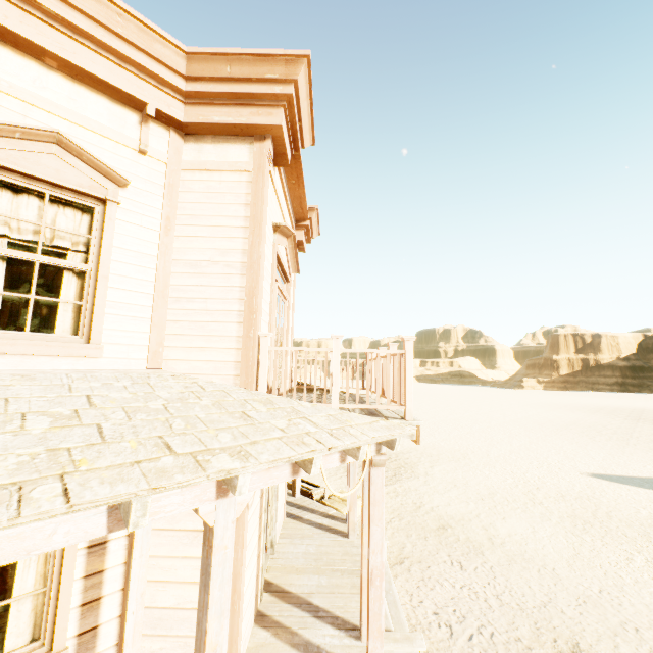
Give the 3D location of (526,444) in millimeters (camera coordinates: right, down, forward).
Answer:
(11802, 6937, 19219)

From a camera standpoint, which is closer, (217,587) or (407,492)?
(217,587)

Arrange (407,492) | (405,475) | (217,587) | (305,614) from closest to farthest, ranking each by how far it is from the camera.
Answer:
(217,587)
(305,614)
(407,492)
(405,475)

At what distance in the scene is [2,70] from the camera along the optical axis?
10.7 feet

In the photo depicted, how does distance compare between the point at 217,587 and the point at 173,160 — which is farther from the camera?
the point at 173,160

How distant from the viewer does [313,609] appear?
4.94 m

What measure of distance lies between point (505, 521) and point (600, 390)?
8773cm

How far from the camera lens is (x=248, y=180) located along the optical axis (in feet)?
14.5

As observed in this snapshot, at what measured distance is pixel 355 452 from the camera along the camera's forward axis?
3.34 meters

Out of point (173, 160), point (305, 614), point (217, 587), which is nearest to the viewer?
point (217, 587)

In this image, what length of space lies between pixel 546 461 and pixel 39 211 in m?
19.6

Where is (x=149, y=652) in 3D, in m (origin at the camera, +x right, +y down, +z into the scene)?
(-2.00, 3.68, 3.69)

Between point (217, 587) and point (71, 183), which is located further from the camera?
point (71, 183)

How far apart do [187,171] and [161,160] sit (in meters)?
0.32

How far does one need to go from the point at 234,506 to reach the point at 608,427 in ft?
114

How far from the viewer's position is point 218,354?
412 centimetres

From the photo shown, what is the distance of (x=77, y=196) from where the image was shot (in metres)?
3.65

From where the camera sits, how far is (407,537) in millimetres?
8039

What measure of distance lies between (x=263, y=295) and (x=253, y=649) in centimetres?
464

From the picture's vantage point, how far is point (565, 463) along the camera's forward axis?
15.2 m

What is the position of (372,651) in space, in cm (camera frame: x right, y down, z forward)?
(53, 369, 371)

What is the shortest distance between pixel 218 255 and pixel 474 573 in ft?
25.6

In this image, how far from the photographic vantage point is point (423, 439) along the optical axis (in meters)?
19.8
